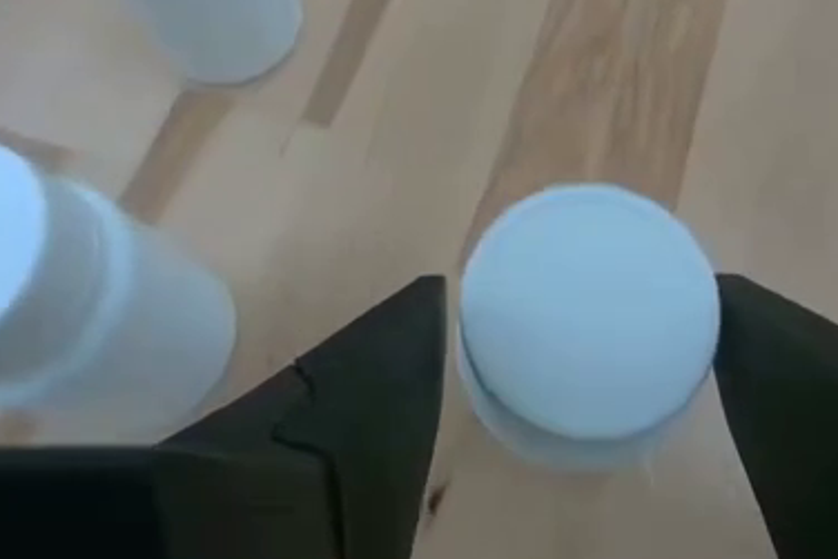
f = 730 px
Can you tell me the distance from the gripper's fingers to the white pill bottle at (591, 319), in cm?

1.3 cm

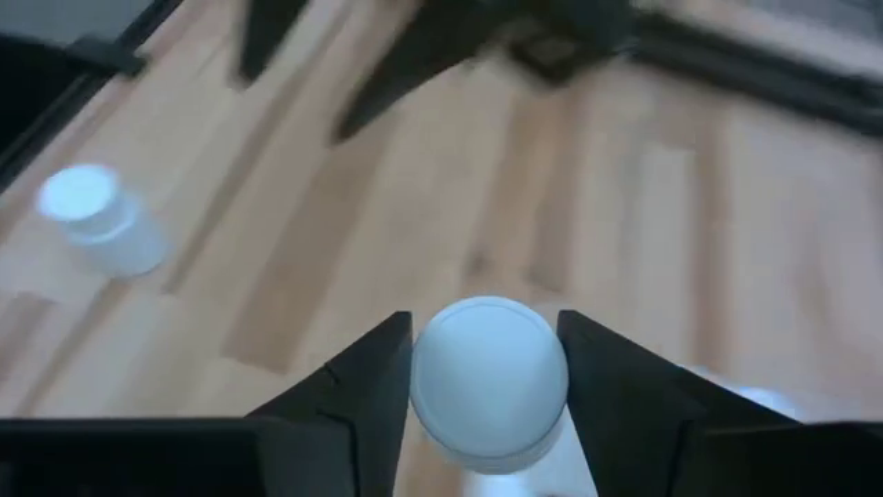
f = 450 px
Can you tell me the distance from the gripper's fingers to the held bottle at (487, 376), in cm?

1.6 cm

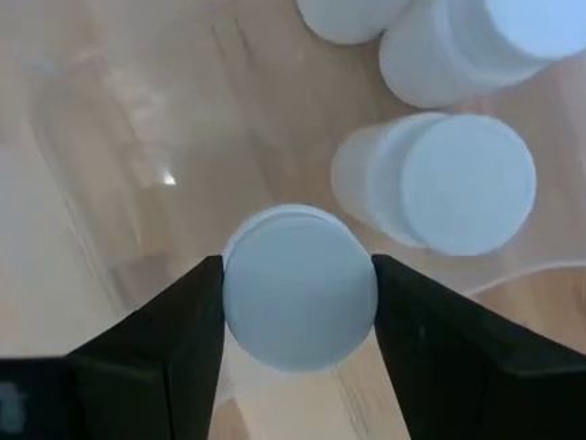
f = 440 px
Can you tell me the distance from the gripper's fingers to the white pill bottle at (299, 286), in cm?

1.2 cm

